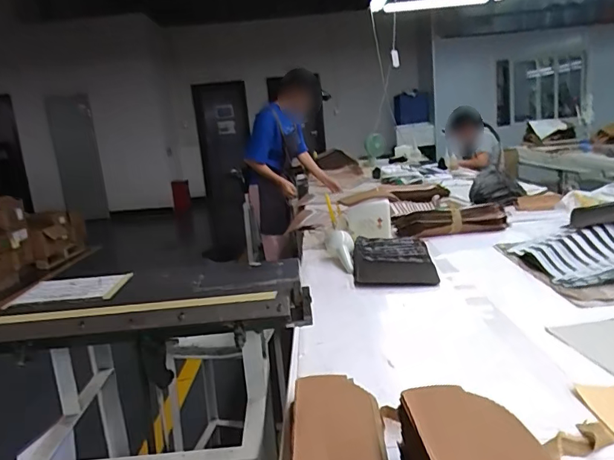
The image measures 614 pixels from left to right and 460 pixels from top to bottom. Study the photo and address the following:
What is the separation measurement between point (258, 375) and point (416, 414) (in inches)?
19.92

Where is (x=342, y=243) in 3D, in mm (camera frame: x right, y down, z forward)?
(109, 42, 1469)

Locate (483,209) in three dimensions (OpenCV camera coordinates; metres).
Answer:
(0.643, -0.074, 1.735)

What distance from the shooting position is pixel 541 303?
1.08 meters

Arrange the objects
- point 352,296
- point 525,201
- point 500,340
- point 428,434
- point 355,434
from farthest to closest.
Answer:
point 525,201, point 352,296, point 500,340, point 355,434, point 428,434

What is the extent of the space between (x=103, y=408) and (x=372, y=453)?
0.78 meters

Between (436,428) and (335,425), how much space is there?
174 millimetres

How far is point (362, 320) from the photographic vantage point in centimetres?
106.3

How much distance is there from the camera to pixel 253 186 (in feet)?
8.77

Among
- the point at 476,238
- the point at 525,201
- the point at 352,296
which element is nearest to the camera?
the point at 352,296

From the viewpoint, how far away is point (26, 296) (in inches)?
39.50

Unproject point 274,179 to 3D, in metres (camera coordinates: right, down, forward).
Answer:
(-0.169, -0.259, 2.440)

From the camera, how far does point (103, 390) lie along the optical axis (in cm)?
111.4

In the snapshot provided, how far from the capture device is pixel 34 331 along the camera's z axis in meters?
0.85

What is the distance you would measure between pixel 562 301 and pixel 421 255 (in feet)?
1.34

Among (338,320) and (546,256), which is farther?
(546,256)

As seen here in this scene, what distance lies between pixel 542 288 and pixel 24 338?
1.14 metres

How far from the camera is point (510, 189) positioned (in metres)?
2.26

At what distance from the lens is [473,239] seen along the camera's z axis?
1657 millimetres

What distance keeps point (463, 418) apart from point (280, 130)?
2292 millimetres

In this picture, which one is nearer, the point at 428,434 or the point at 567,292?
the point at 428,434

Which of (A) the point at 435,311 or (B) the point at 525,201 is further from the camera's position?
(B) the point at 525,201

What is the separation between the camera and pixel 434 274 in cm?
130.0
